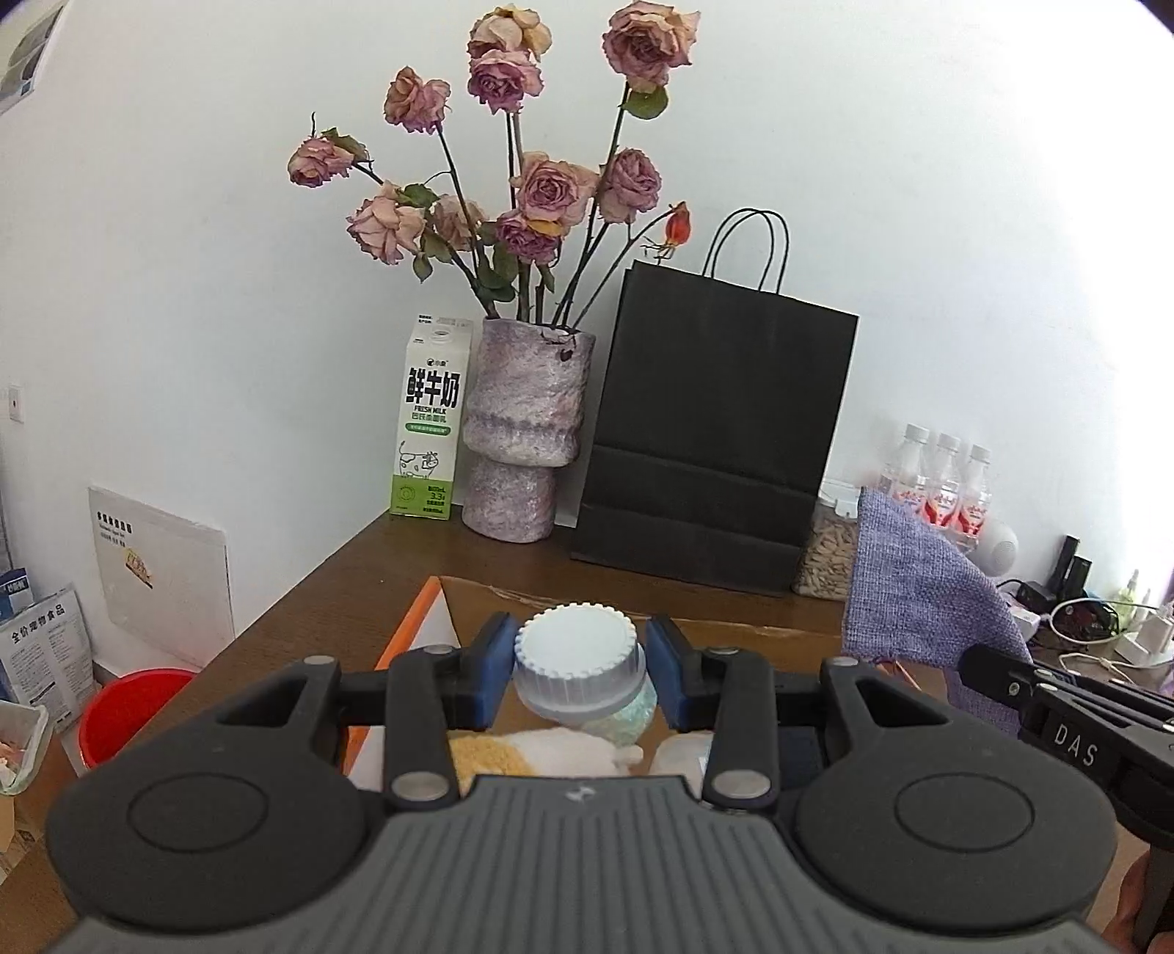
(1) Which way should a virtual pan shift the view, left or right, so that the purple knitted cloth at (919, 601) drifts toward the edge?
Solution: left
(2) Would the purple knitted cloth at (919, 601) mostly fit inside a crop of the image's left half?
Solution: no
